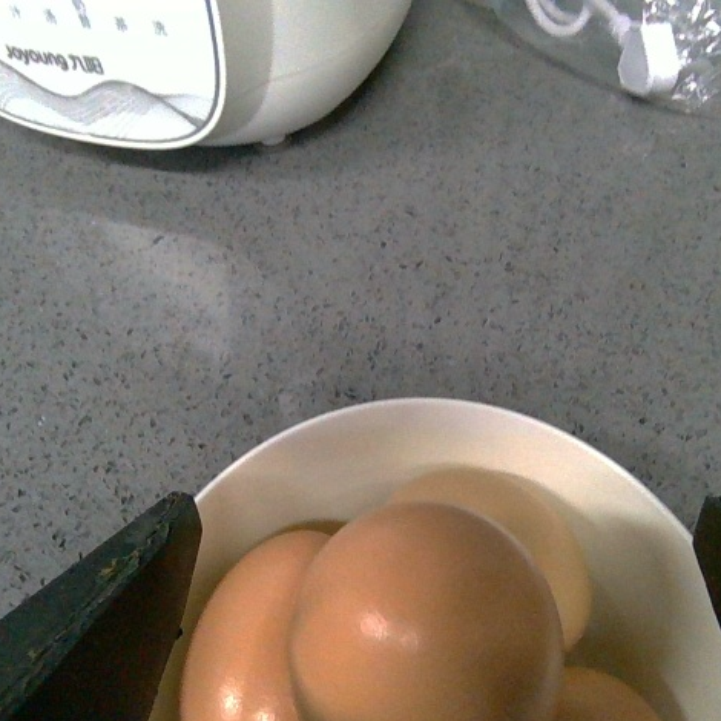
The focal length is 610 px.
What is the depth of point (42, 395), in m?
0.210
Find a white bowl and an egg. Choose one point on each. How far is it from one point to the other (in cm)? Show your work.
White bowl: pixel (336, 464), depth ≈ 14.4 cm
Egg: pixel (425, 628), depth ≈ 8.3 cm
Offset in the image plane ≈ 2.2 cm
Depth offset = 14.4 - 8.3 = 6.1 cm
Straight-line distance = √(offset in the image plane² + depth offset²) = √(2.2² + 6.1²) = 6.5 cm
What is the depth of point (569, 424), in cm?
19.7
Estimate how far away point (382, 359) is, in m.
0.215
